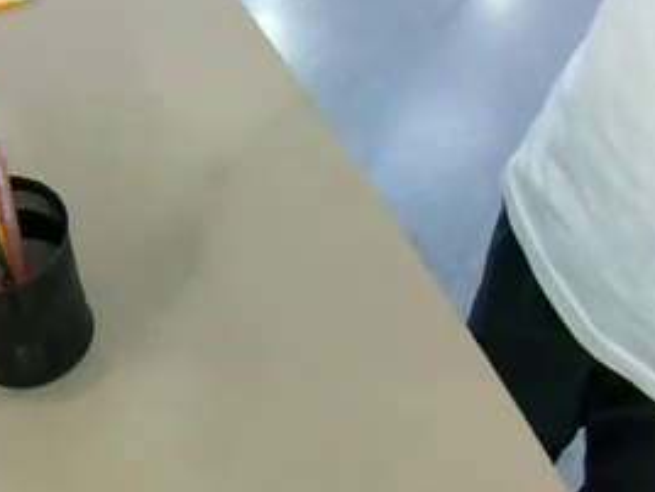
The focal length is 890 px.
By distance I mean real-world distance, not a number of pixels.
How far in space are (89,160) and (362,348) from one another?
0.242 metres

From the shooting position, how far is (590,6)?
7.871ft

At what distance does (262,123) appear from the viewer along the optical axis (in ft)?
2.140

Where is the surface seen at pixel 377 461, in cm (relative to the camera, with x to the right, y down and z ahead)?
(3.0, 12.0, 49.0)

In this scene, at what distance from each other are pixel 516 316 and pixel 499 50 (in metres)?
1.576

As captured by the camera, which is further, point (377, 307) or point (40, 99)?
point (40, 99)

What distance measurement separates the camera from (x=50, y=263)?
1.454 feet

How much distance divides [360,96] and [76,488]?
1720 mm

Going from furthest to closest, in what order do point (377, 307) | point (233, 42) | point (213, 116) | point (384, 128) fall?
point (384, 128) > point (233, 42) > point (213, 116) > point (377, 307)

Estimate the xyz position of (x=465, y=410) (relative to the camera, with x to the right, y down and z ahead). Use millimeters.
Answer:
(83, 95, 514)

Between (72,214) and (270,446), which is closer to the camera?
(270,446)

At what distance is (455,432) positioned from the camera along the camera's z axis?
19.89 inches

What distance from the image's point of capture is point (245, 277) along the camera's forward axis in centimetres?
56.2

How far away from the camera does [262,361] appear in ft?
1.724

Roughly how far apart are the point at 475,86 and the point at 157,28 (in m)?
1.530

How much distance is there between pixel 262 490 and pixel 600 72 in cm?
36.3

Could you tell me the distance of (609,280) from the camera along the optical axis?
2.102ft

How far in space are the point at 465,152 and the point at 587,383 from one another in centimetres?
125.3

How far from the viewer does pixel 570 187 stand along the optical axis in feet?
2.160

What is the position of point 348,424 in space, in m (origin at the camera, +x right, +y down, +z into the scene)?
(0.013, 0.102, 0.504)

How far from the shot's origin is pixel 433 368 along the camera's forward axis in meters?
0.531

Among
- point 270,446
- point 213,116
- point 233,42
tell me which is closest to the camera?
point 270,446

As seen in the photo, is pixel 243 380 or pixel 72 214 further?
pixel 72 214
